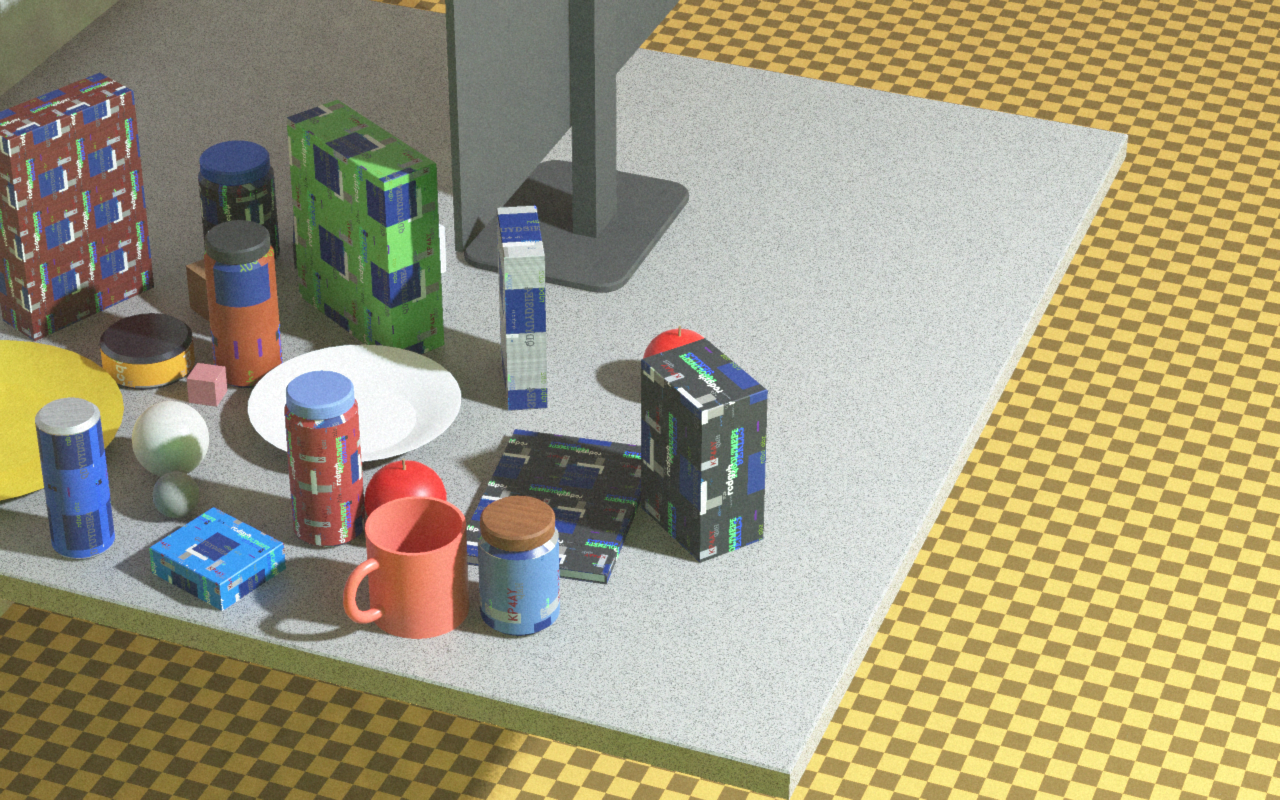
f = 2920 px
So how far away from us is the monitor at pixel [526, 110] in this picture?
About 8.9 ft.
Compute the norm of the vector from the box at pixel [366, 228] to the jar at pixel [238, 187].
About 0.6 ft.
Depth to the point at [75, 319], please.
About 9.1 ft.
What's the depth to the jar at pixel [238, 187]?
About 9.2 ft.
Say whether the box at pixel [366, 228] is located less than 20 ft from the camera that shot this.
Yes.
Let me know the depth of the point at [603, 536].
About 8.1 ft.
Verify: the point at [1189, 707] has smaller depth from the camera than the point at [279, 556].
No.
